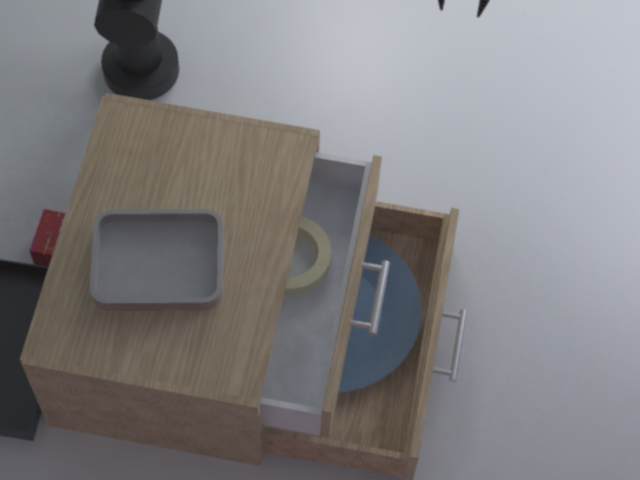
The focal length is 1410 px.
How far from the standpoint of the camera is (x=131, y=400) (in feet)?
5.774

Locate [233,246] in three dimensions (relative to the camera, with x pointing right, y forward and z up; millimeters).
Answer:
(-111, 1800, -8)

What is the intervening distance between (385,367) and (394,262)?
6.37 inches

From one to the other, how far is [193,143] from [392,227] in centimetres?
33.5

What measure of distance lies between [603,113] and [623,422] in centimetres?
50.4

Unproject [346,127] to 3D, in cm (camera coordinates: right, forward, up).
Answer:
(4.0, 214.4, 17.2)

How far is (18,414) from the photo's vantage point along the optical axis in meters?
1.915

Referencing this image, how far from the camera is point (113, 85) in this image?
2.138 metres

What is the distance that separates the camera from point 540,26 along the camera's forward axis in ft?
7.350

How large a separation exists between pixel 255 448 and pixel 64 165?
555 mm

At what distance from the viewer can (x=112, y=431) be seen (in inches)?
74.09

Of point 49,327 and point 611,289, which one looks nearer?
point 49,327

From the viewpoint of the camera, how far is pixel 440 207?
2.083m

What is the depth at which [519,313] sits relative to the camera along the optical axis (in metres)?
2.006

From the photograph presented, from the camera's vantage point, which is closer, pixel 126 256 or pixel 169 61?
pixel 126 256

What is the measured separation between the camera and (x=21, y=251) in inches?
80.07

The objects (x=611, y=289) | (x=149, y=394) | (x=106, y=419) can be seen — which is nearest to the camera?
(x=149, y=394)

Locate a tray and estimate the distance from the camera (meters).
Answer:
(157,260), 1.785 meters
